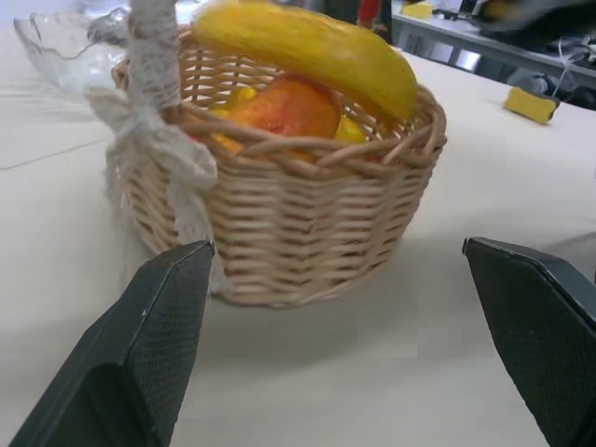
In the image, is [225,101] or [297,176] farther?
[225,101]

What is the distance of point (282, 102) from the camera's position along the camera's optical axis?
215mm

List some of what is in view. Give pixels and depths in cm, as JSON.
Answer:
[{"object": "banana", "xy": [317, 47], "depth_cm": 19.9}, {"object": "mango", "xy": [283, 108], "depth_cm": 21.3}]

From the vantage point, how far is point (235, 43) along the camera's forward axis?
21.3 cm

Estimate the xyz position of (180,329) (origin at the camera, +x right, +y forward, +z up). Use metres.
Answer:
(-0.024, 0.075, -0.021)

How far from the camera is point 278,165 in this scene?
0.517 feet

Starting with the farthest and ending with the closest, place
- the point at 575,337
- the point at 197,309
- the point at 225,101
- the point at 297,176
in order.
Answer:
the point at 225,101 → the point at 297,176 → the point at 197,309 → the point at 575,337

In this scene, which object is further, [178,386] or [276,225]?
[276,225]

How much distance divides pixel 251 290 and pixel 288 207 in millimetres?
61

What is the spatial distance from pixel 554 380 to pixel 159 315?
7.3 centimetres

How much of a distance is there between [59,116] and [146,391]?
391mm

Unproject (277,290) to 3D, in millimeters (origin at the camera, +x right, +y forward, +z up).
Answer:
(-11, 205, -36)

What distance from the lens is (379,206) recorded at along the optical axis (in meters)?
0.184

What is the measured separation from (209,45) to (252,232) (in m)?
0.127

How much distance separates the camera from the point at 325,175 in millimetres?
160

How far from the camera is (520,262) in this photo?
7.8 cm

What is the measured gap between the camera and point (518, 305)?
0.078 meters

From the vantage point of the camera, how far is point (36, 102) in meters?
0.372
